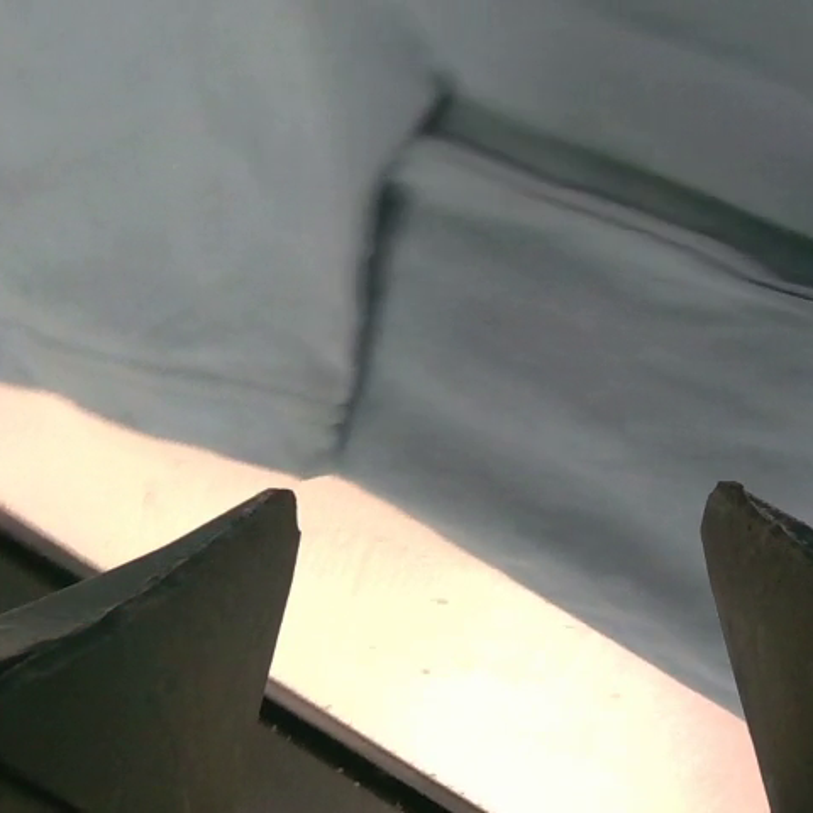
> distance left right from fingers to the spot at (735, 375)? Report lengths in millimeters. Number only. Use signs: + is right.
61
> Give me the range from the camera to the spot at (735, 375). Report lengths in millimeters. Number only.
183
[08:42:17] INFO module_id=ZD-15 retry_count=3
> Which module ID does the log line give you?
ZD-15
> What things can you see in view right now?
Grey cloth, pale surface, two gripper fingers
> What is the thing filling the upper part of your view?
It is a piece of grey fabric with folds and a stitched hem.
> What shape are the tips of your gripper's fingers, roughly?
Tapered, with blunt points
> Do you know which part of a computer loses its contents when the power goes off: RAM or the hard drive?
RAM
